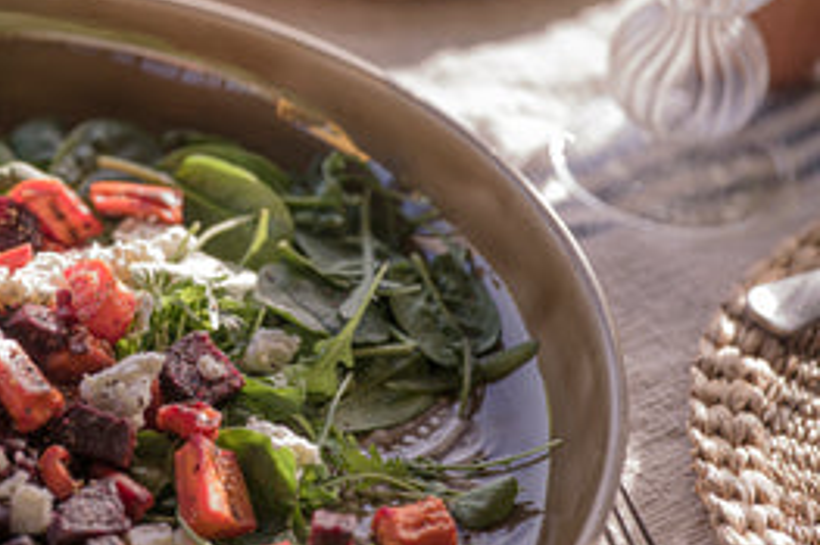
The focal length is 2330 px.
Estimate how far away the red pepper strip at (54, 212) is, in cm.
71.7
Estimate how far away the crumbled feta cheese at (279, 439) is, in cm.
64.4
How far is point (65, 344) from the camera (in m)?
0.65
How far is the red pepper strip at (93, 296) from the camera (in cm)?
66.8
